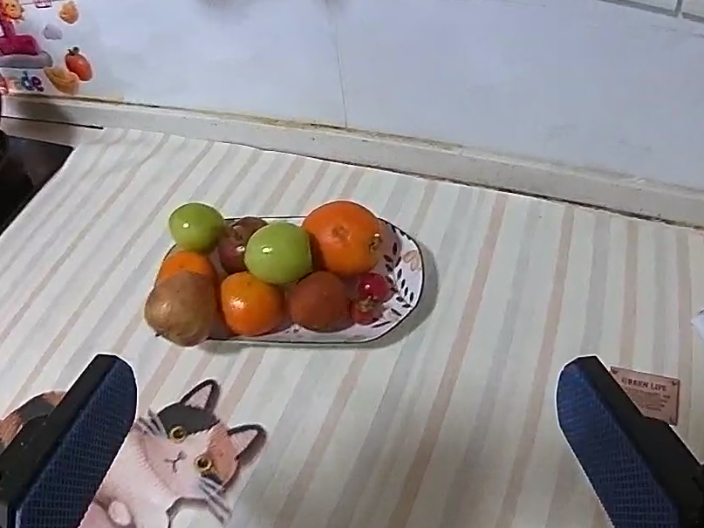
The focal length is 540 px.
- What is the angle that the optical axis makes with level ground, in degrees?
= 51
